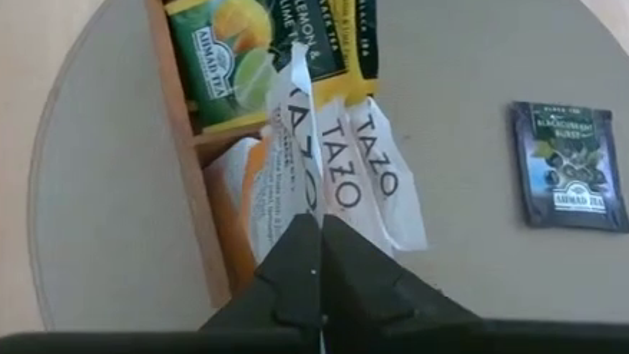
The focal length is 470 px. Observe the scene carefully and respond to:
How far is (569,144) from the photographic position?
11.52 inches

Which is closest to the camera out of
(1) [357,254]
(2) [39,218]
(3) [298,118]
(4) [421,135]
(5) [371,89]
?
(1) [357,254]

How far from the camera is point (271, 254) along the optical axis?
3.24 inches

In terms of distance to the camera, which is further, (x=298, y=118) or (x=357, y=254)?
(x=298, y=118)

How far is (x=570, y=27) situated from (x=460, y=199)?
0.152 meters

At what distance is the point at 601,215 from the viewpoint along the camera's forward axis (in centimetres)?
28.4

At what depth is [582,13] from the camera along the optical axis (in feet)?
1.068

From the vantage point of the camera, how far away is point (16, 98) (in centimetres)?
22.7

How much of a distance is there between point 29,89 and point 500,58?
0.278m

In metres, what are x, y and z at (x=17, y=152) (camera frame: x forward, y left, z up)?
(0.221, 0.151, 0.012)

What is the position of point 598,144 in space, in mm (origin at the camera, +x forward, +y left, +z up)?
(298, -173, 21)

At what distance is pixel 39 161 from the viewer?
22.2 cm

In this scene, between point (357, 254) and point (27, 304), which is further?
point (27, 304)

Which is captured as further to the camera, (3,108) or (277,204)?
(3,108)

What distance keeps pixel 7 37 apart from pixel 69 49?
3.4 centimetres

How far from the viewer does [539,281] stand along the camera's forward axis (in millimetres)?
267

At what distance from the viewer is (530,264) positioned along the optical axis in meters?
0.268

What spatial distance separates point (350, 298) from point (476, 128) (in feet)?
0.761

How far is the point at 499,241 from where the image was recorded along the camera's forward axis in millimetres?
267

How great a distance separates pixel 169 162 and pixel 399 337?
200 millimetres

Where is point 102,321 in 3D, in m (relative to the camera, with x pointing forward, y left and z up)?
(0.212, 0.100, -0.068)

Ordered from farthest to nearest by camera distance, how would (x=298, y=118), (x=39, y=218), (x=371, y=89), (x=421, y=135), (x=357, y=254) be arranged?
(x=421, y=135) → (x=39, y=218) → (x=371, y=89) → (x=298, y=118) → (x=357, y=254)

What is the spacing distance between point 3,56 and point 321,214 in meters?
0.222
